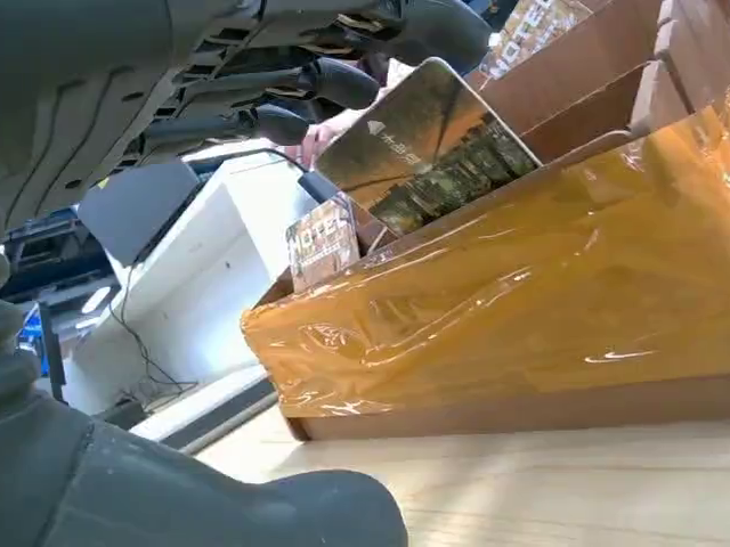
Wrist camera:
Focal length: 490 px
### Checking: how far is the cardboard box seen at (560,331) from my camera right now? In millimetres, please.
~128 millimetres.

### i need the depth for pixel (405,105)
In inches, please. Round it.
~5 inches.

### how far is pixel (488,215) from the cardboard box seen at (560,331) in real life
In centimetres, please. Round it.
~4 centimetres.

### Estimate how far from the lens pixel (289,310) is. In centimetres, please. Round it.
~20 centimetres.

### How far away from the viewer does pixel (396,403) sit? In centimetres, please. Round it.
~19 centimetres.

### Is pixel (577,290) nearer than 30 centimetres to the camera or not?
Yes.

